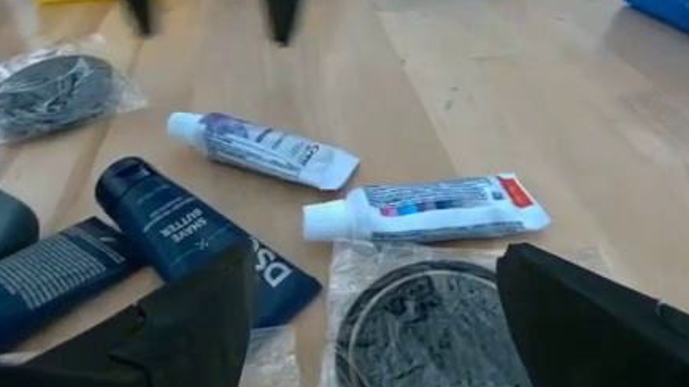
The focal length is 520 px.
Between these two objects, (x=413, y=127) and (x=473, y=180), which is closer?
(x=473, y=180)

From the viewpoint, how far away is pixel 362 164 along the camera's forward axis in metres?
0.268

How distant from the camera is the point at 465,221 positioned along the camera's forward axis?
21.6 centimetres

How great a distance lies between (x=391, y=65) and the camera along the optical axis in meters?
0.351

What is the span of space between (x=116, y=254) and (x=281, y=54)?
0.687 feet

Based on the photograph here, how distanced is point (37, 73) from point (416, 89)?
253 millimetres

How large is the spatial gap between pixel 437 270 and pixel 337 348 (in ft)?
0.162

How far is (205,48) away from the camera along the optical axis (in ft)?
1.273

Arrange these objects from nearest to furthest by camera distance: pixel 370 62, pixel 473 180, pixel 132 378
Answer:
1. pixel 132 378
2. pixel 473 180
3. pixel 370 62

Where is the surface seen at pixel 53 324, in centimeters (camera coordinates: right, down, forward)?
(-11.2, 5.0, 19.4)

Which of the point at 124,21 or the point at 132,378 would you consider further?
the point at 124,21

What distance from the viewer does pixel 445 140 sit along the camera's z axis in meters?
0.281

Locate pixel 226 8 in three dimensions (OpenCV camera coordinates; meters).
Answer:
(-0.106, -0.166, 0.453)

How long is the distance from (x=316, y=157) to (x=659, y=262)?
0.152 m

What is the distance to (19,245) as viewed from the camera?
0.719 ft

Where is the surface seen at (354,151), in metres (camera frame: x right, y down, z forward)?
(0.005, -0.023, 0.277)

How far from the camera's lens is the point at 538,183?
0.820 ft

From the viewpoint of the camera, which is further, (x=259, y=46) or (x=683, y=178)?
(x=259, y=46)

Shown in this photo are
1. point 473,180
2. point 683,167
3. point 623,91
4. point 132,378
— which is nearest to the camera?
point 132,378

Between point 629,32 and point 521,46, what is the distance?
8.3cm

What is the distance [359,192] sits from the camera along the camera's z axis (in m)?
0.219

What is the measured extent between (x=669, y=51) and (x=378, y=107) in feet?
0.679

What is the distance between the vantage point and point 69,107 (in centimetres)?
30.7
